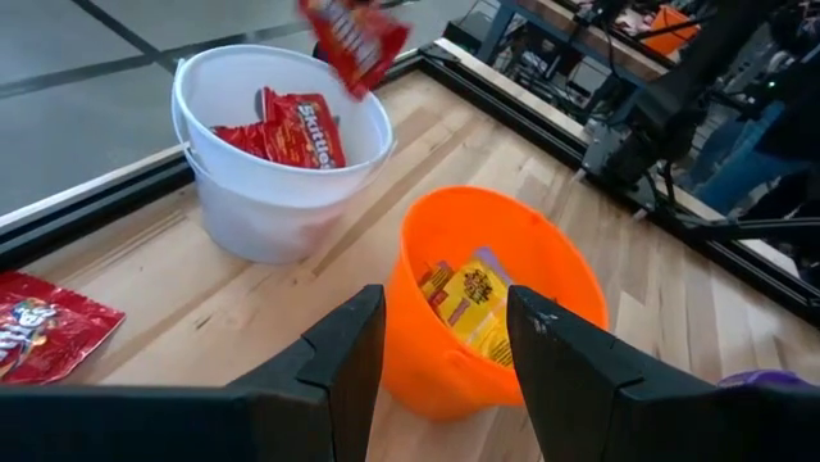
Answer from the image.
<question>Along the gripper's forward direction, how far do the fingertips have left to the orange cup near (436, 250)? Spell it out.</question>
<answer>Twenty-one centimetres</answer>
